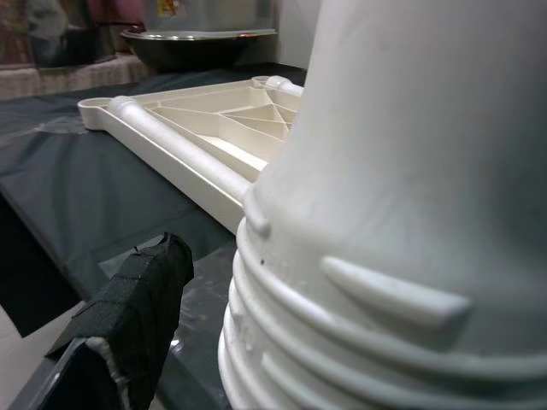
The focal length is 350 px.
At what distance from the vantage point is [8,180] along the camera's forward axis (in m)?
0.365

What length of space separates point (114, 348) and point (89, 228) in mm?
270

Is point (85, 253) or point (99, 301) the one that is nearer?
point (99, 301)

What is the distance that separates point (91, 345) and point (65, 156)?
17.08 inches

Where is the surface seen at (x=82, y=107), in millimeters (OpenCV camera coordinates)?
(-281, -141, 494)

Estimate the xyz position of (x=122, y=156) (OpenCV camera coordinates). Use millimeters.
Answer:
(-190, -59, 423)

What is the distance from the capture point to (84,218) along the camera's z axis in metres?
0.309

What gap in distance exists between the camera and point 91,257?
263 millimetres

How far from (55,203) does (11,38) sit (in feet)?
2.635

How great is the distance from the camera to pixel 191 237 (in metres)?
0.287

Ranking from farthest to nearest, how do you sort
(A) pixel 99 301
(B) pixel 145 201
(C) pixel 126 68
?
(C) pixel 126 68
(B) pixel 145 201
(A) pixel 99 301

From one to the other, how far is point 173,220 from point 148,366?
0.245m

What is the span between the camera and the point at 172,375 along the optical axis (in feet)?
0.606

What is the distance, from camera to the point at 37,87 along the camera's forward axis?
2.900ft

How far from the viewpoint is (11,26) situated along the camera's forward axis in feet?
2.776

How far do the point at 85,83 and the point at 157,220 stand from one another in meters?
0.853

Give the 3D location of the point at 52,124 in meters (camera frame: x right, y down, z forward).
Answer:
(-0.336, -0.121, 0.511)

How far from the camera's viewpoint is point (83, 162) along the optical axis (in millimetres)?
407

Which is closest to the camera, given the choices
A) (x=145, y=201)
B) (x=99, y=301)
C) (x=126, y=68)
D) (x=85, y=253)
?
(x=99, y=301)

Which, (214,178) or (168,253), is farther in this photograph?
(214,178)

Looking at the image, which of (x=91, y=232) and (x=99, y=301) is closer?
(x=99, y=301)

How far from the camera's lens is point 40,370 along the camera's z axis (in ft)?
0.187

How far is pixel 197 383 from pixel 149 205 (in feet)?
0.635
